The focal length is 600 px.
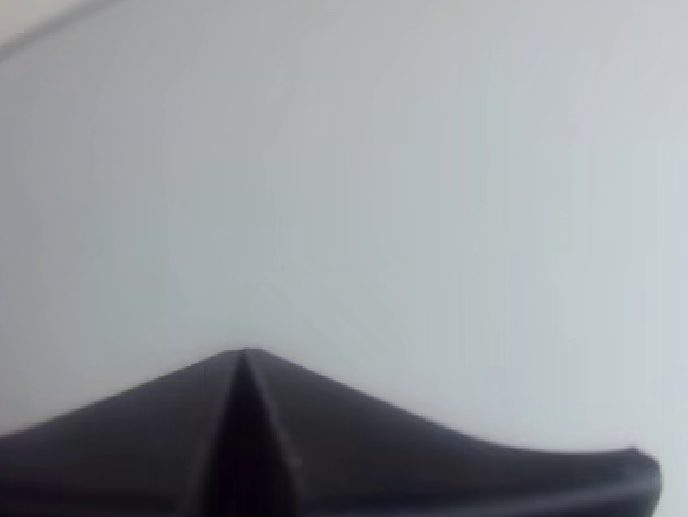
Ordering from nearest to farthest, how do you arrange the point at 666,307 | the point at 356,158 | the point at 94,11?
1. the point at 666,307
2. the point at 356,158
3. the point at 94,11

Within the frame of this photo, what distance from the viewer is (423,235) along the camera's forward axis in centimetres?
75.1

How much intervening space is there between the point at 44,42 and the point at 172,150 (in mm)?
375

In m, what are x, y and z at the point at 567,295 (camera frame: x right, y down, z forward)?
(0.278, 0.049, 0.701)

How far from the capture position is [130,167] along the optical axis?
34.30 inches

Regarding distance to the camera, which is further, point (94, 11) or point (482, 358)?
point (94, 11)

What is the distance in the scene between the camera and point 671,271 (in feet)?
2.19

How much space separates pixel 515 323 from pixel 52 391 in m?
0.74

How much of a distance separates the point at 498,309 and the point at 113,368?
0.58 m

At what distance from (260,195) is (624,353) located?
1.732 feet

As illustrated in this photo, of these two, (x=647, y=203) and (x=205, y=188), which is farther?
(x=205, y=188)

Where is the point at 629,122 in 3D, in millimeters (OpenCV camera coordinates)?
(370, -162, 683)

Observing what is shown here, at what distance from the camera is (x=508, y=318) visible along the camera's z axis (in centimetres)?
72.0

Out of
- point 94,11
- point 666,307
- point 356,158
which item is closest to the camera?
point 666,307

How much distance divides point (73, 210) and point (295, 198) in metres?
0.39

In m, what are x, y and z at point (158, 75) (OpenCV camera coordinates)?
(-0.284, -0.284, 0.862)

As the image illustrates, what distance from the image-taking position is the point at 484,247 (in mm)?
731

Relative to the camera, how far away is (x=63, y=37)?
3.023 ft

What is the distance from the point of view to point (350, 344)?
77.3cm

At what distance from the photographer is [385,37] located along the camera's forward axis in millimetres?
768

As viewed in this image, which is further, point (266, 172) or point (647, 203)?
point (266, 172)

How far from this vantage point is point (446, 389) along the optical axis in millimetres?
737

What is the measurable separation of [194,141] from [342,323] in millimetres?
341
